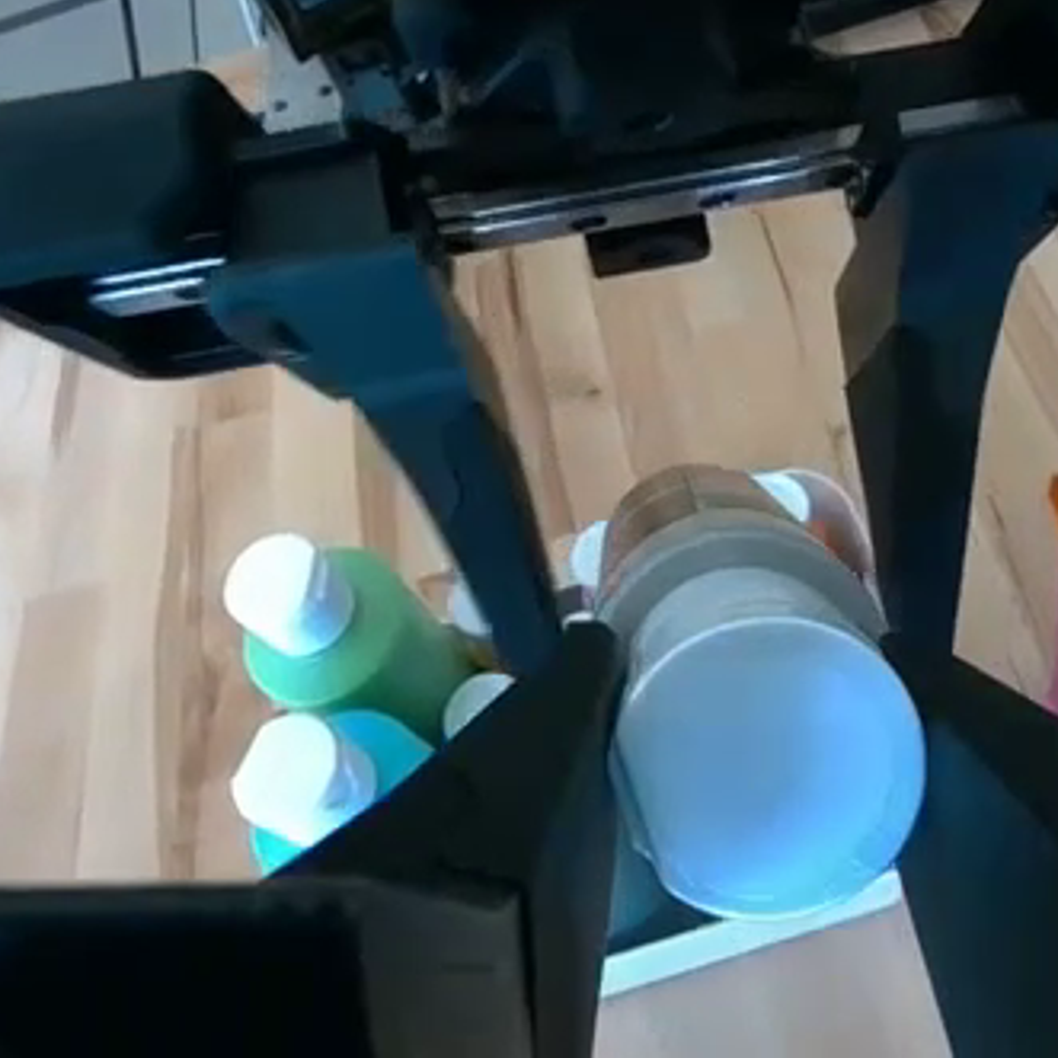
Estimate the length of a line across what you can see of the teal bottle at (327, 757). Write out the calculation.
Real size ~ 4.5 cm
Edges: (244, 813), (388, 717)
Size in pixels = sqrt((388 - 244)**2 + (813 - 717)**2) = 173 px
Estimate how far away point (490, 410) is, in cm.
14.4
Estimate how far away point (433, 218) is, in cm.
15.1
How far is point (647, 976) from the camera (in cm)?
32.7
